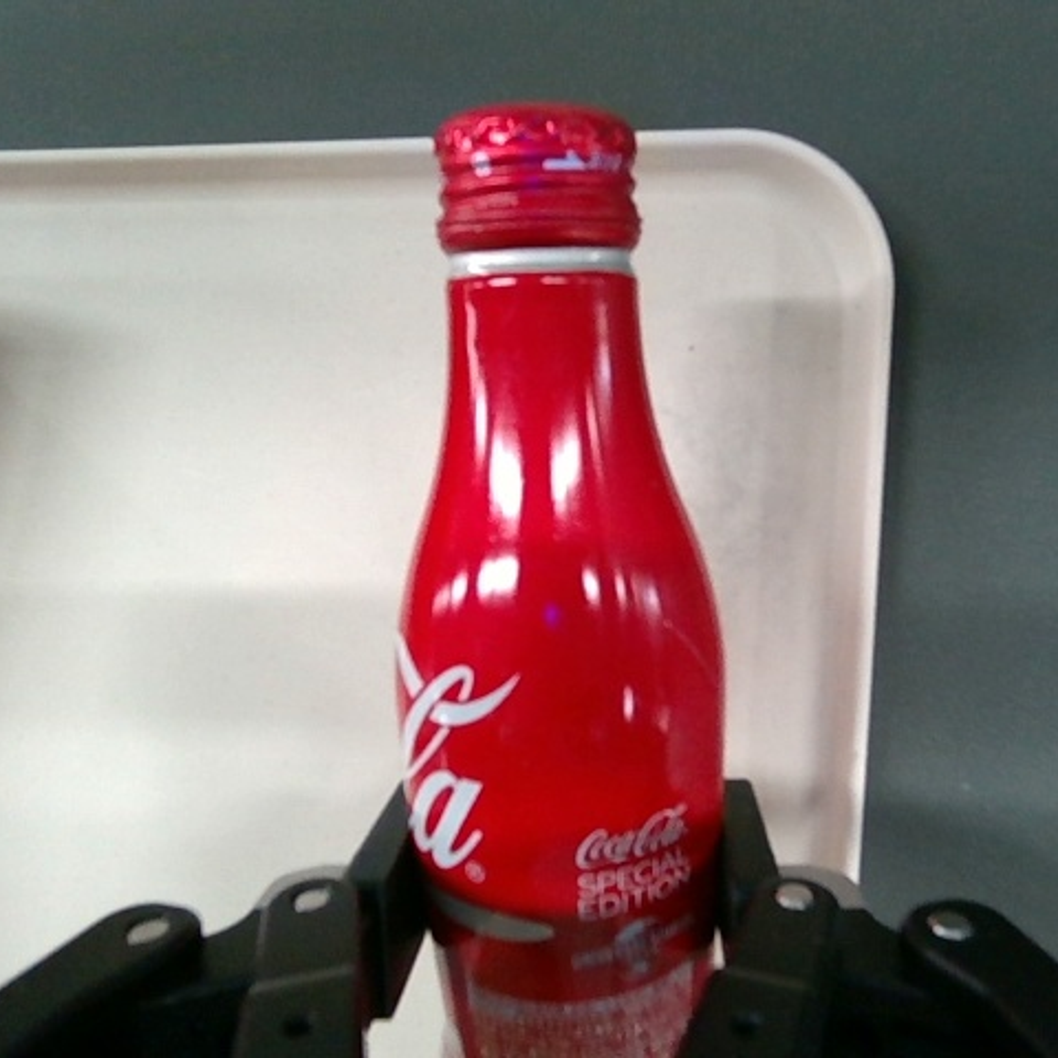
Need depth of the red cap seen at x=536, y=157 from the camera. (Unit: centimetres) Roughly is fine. 10 cm.
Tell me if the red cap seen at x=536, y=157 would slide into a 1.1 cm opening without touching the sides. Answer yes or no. No.
